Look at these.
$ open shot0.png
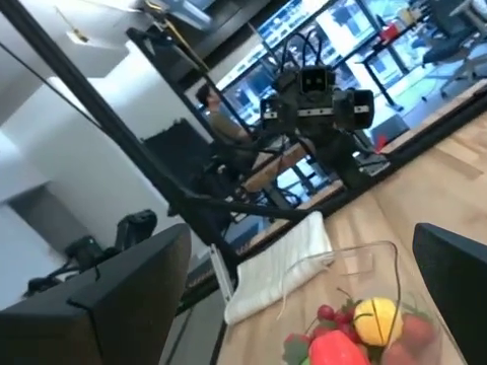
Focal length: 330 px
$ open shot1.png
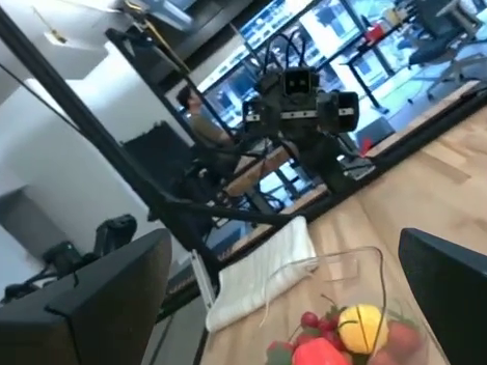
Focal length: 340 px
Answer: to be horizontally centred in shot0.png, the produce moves left.
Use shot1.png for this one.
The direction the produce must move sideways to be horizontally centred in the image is left.
